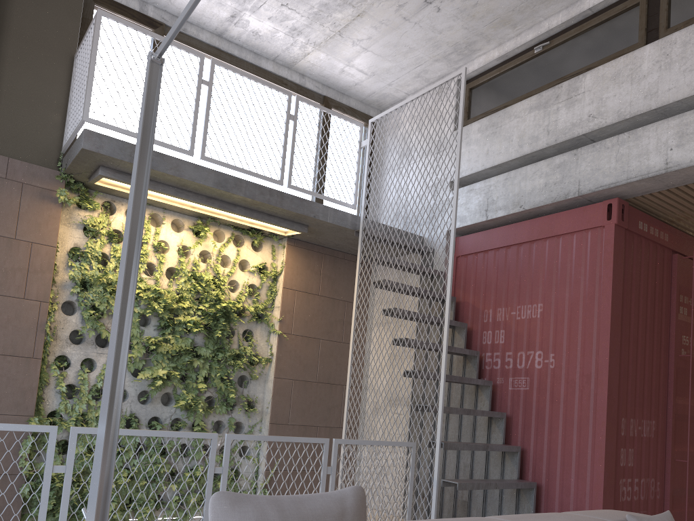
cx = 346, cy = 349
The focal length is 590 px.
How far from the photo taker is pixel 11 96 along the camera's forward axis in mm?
5152

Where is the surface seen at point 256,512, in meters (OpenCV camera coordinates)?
(-0.26, 0.46, 1.69)

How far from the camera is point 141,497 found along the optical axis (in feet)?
18.9

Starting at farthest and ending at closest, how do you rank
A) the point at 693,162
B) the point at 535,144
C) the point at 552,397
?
1. the point at 535,144
2. the point at 552,397
3. the point at 693,162

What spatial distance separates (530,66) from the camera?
5.95 meters

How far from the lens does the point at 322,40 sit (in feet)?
20.9

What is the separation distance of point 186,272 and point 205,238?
437 millimetres

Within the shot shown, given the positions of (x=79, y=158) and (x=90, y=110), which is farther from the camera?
(x=90, y=110)

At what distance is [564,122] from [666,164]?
115cm

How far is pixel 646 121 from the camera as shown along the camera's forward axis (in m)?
4.93

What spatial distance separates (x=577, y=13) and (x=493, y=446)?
13.2ft

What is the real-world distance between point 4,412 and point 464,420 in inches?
165

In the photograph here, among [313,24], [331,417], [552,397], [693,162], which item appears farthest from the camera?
[331,417]

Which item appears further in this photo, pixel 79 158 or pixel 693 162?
pixel 79 158

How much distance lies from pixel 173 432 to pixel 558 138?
425 centimetres

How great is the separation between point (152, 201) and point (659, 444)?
208 inches

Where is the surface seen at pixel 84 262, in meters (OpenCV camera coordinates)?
(-2.46, -0.82, 5.57)

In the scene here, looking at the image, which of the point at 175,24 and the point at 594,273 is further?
the point at 594,273

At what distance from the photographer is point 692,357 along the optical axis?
5.70m

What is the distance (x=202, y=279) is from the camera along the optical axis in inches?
246

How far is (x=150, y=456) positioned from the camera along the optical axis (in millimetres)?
5873

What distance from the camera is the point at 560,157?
5405 millimetres

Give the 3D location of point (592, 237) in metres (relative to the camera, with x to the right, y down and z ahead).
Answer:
(2.13, -0.98, 5.17)
